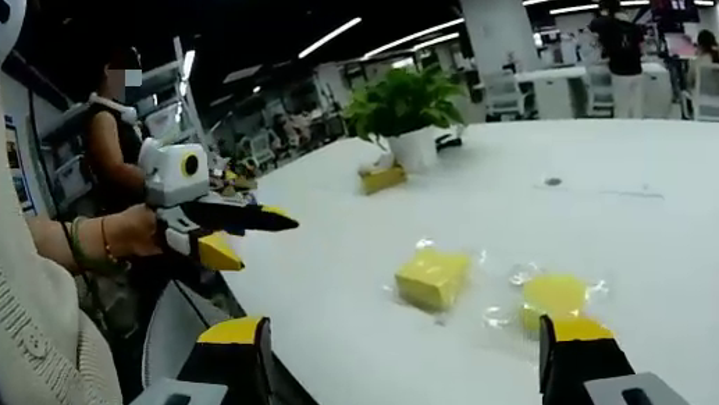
**Question:** On a crowded shelf, which would be easier to squeeze into a gap, the green plant located at (406, 102) or the square yellow block located at (431, 279)?
**Answer:** the square yellow block

**Question:** Does the green plant located at (406, 102) miss out on being the less distant of it and the square yellow block located at (431, 279) from the lens?
**Answer:** yes

